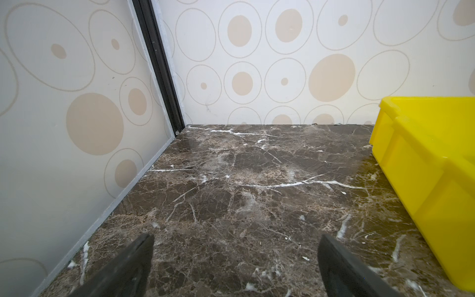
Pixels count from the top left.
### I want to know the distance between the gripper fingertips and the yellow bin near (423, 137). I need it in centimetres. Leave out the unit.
23.3

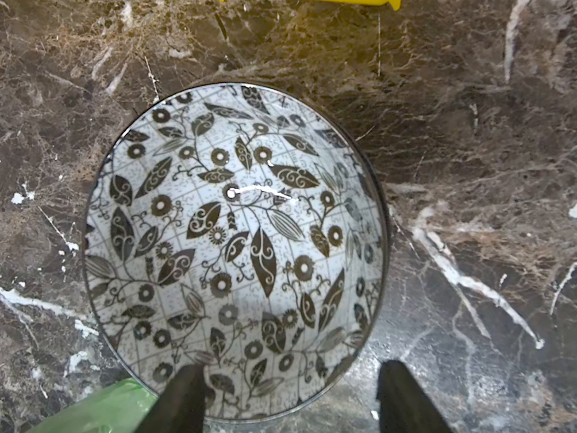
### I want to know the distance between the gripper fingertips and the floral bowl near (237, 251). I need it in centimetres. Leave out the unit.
10.0

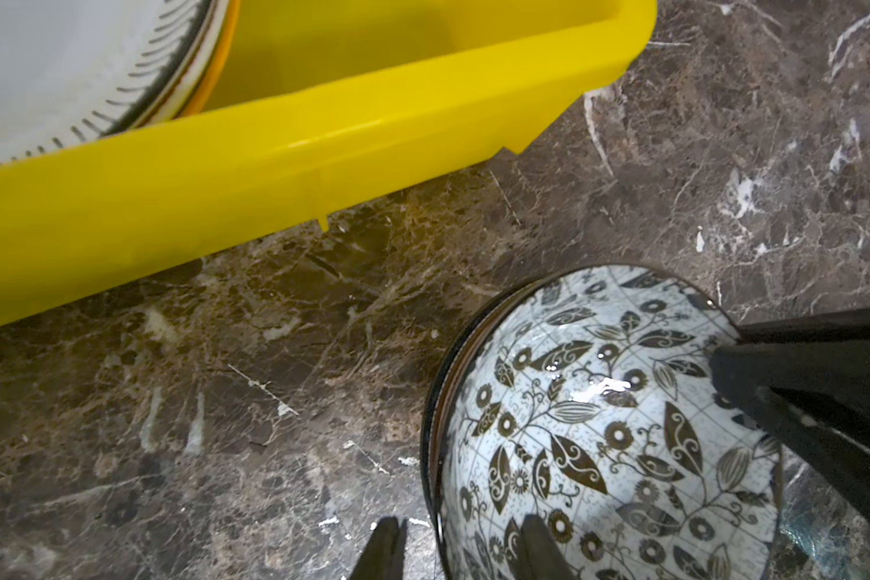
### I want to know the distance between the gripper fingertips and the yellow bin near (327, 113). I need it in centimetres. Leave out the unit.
9.7

